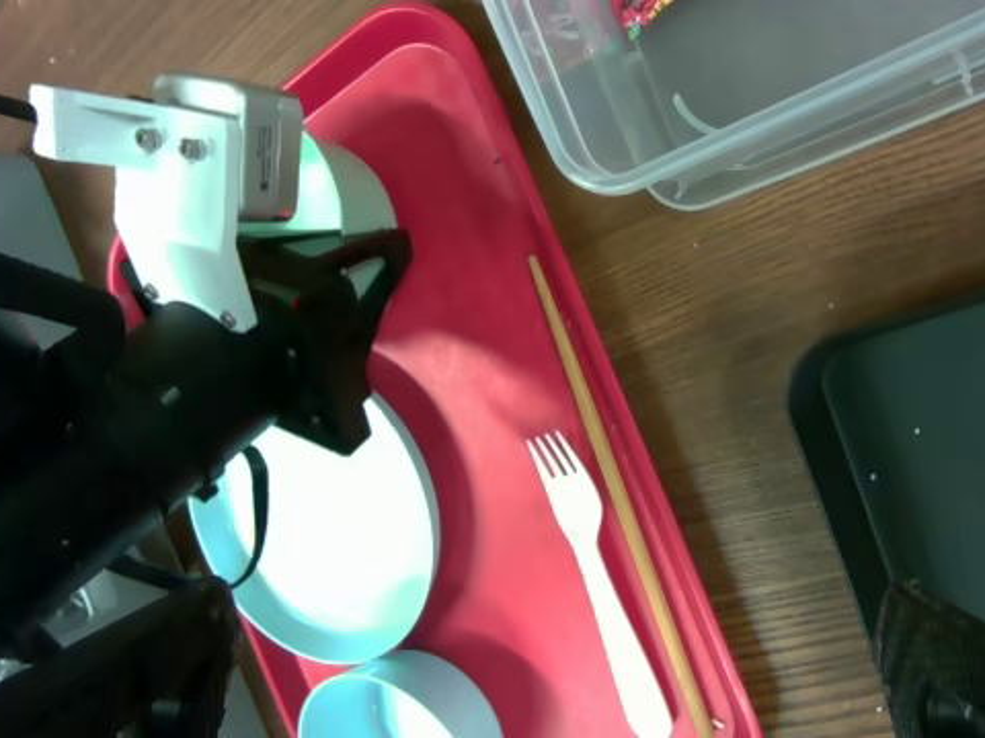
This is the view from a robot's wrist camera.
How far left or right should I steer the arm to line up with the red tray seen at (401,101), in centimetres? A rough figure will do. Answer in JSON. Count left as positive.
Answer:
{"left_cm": 8}
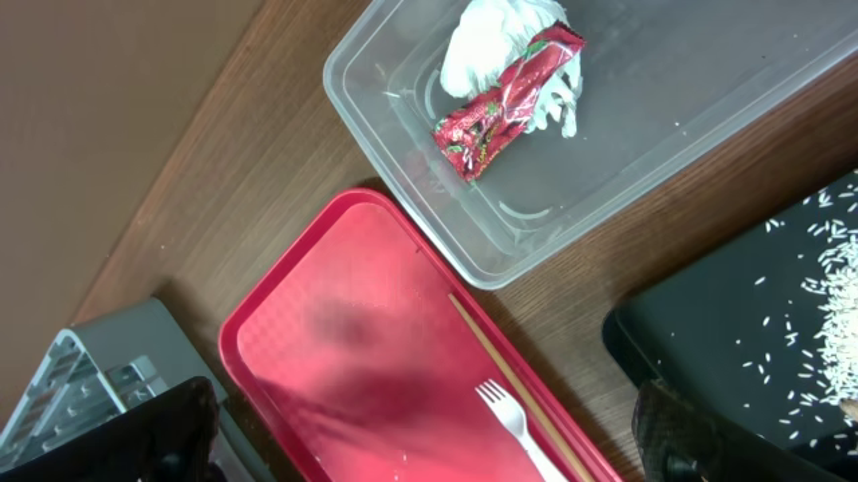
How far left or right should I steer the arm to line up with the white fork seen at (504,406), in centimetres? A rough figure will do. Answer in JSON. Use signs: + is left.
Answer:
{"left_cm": -7}
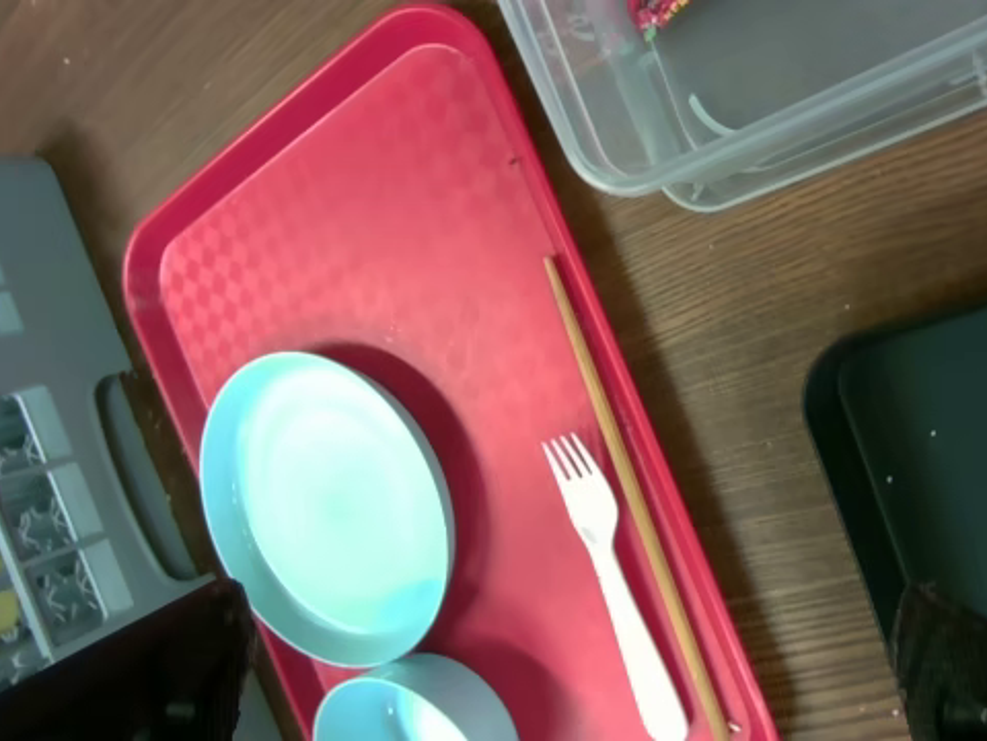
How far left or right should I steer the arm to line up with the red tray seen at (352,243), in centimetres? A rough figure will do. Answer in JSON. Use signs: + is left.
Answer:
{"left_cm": 12}
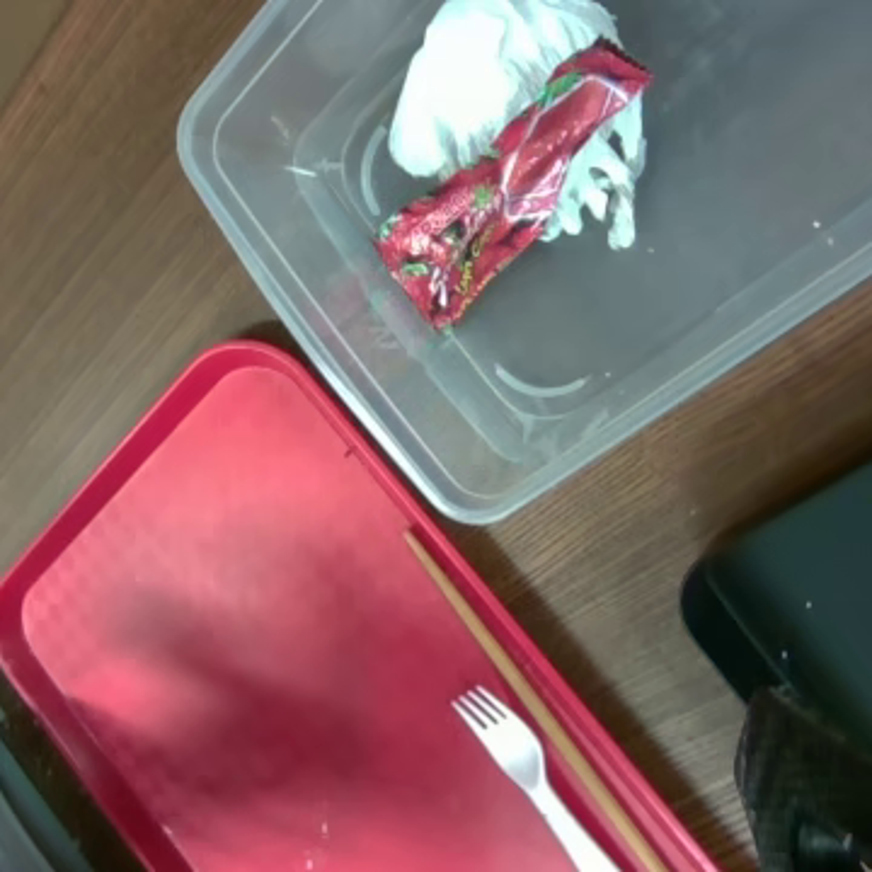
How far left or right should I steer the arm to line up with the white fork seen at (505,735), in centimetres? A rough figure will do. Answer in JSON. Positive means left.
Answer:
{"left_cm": -7}
